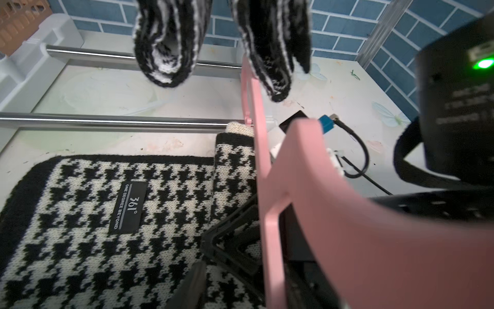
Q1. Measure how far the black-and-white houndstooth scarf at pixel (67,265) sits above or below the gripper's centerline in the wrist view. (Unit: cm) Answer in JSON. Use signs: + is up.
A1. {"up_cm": -6.6}

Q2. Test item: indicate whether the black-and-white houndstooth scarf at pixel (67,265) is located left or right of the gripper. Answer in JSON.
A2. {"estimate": "left"}

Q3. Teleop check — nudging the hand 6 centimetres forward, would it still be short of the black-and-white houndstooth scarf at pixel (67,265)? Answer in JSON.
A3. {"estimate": false}

